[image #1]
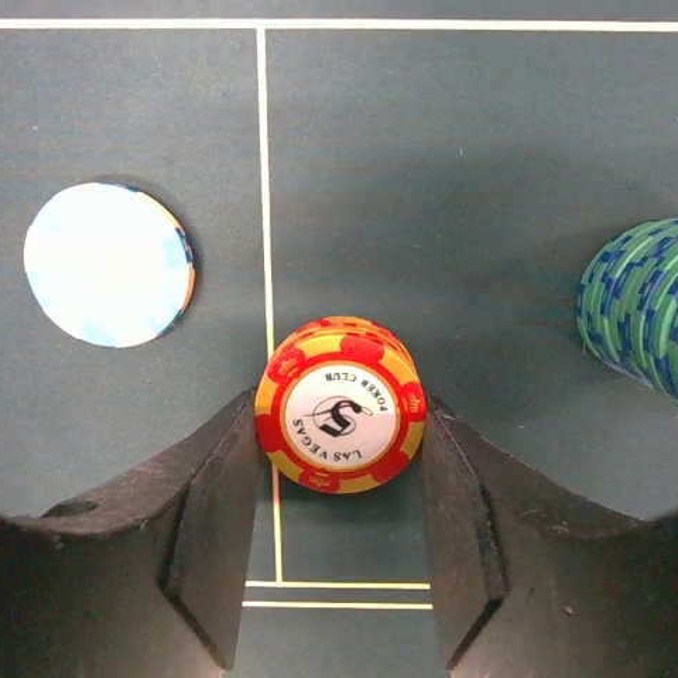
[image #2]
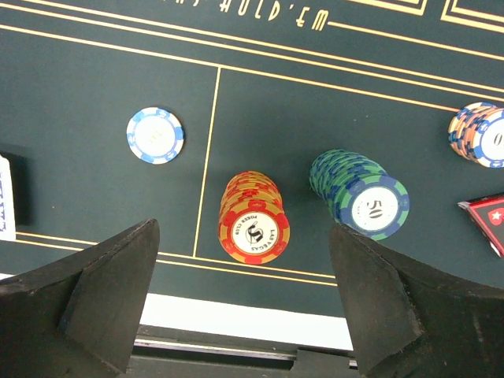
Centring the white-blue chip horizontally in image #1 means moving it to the right.
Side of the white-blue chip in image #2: left.
